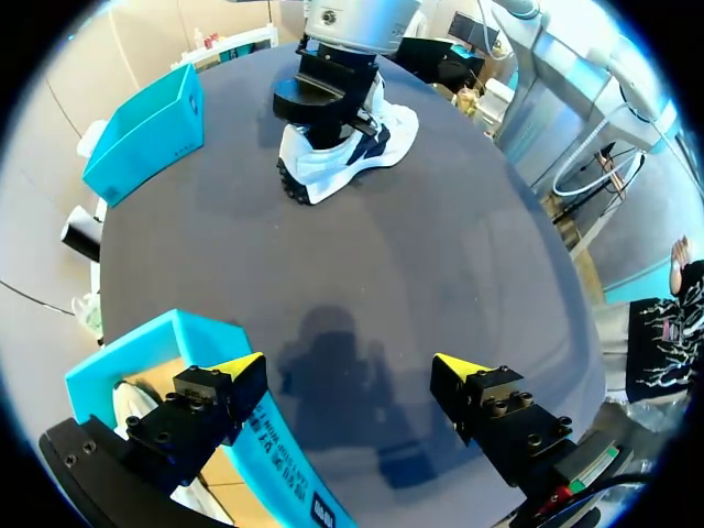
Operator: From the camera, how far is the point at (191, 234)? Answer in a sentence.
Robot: From the lens, the point at (191, 234) is about 12.6 inches away.
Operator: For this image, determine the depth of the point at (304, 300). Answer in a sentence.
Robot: The camera's distance to the point at (304, 300) comes out to 11.7 inches.
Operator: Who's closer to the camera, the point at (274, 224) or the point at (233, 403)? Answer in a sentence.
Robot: Measured from the camera, the closer of the point at (274, 224) and the point at (233, 403) is the point at (233, 403).
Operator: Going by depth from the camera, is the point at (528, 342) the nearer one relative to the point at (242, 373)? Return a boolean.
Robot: false
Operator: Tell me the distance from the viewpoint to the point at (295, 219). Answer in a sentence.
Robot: The point at (295, 219) is at a depth of 13.2 inches.
